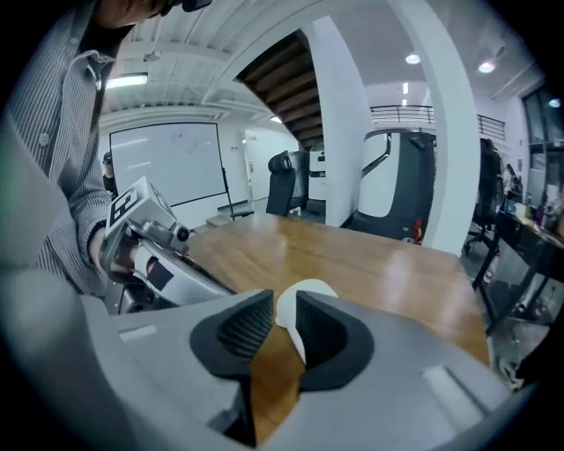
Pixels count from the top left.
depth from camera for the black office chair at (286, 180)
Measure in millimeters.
949 mm.
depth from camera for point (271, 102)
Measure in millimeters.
1965 mm.
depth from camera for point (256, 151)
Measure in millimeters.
3486 mm.
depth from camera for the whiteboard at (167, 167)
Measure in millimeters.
1073 mm.
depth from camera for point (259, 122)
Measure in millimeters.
3314 mm.
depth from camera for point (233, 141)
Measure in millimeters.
2964 mm.
